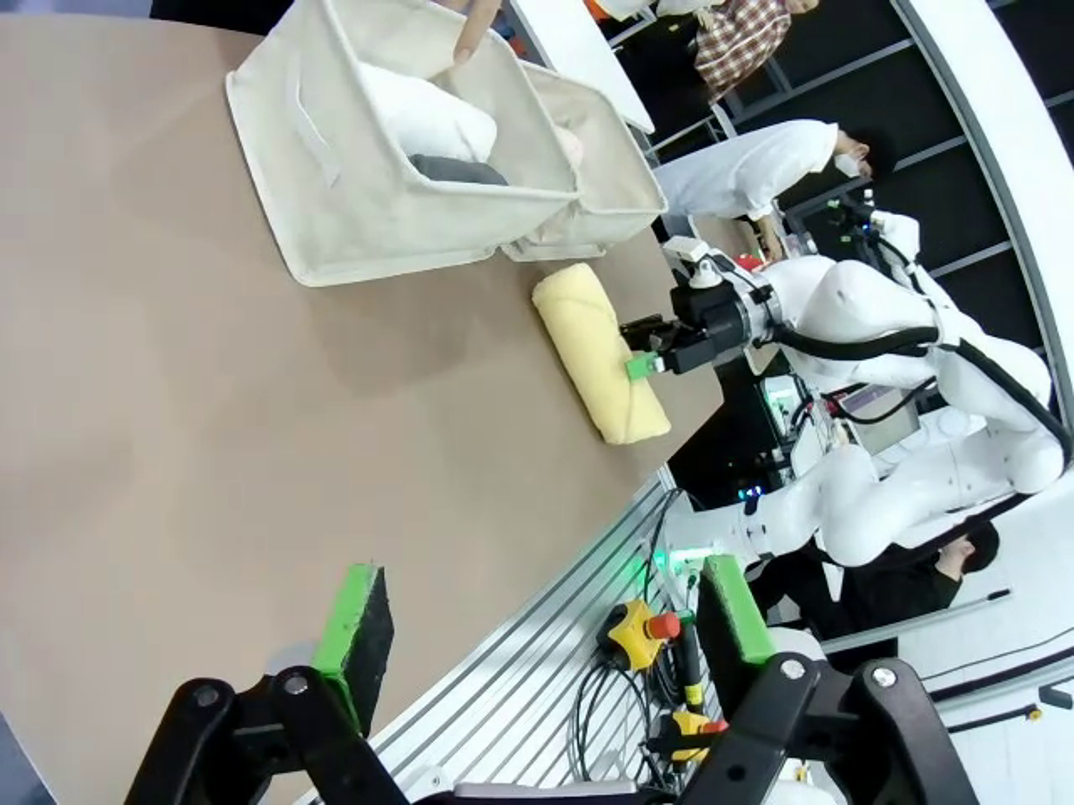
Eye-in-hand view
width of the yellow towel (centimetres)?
About 7.7 cm
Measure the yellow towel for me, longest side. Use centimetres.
About 21.7 cm
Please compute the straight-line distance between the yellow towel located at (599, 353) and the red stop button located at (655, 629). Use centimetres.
About 40.9 cm
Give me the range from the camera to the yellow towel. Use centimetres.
About 68.7 cm
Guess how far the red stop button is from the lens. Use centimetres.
About 81.5 cm
